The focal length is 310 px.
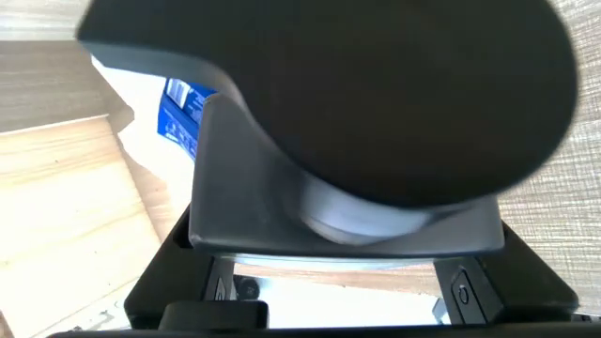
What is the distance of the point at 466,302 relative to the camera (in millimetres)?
83

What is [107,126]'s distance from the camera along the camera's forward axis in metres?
0.60

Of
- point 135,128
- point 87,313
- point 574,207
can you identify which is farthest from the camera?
point 87,313

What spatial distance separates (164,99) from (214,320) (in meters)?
0.33

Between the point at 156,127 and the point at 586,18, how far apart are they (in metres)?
0.43

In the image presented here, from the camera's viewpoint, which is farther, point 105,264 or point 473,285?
point 105,264

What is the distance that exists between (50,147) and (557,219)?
700 millimetres

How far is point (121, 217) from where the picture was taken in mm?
604

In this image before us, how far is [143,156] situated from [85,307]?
33.7 cm

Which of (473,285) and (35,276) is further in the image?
(35,276)

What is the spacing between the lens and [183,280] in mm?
77

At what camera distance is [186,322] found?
65 millimetres

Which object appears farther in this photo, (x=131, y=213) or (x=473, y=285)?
(x=131, y=213)

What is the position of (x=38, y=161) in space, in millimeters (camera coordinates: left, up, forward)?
(447, 14, 522)

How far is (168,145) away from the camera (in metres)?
0.40

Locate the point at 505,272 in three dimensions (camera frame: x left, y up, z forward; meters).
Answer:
(-0.051, -0.026, 0.075)

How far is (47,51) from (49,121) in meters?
0.13

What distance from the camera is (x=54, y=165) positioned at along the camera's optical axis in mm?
537

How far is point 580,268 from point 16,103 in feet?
2.43

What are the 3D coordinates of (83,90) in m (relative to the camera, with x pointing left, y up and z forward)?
(0.404, 0.147, 0.568)

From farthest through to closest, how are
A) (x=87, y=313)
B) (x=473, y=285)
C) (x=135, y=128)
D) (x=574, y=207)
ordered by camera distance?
(x=87, y=313) → (x=135, y=128) → (x=574, y=207) → (x=473, y=285)

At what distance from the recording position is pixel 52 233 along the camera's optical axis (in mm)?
522

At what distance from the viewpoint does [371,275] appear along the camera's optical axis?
31.8 cm
